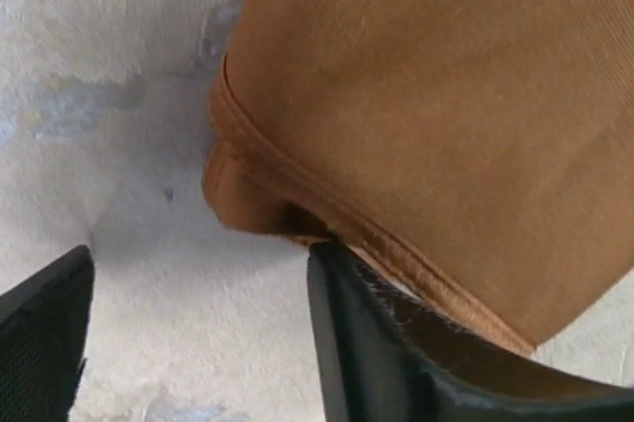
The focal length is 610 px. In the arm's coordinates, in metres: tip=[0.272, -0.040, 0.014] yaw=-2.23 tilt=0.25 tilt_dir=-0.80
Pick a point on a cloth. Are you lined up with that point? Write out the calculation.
Cloth: pixel (530, 51)
Spot straight below the gripper: (210, 239)
Offset right in the picture ≈ 0.061 m
Offset up in the picture ≈ 0.056 m
Picture right, in the arm's axes = (cos(yaw), sin(yaw)) = (cos(-2.23), sin(-2.23)) = (-0.612, -0.790)
Picture up, in the arm's axes = (-sin(yaw), cos(yaw)) = (0.790, -0.612)
Move = offset right × picture right + offset up × picture up = 0.061 × (-0.612, -0.790) + 0.056 × (0.790, -0.612) = (0.007, -0.082) m
Goal = tip + move = (0.272, -0.040) + (0.007, -0.082) = (0.279, -0.122) m
Distance to move = √(0.007² + (-0.082)²) = 0.082 m
Lined up (within 0.02 m)? 0.082 ≥ 0.02, so no
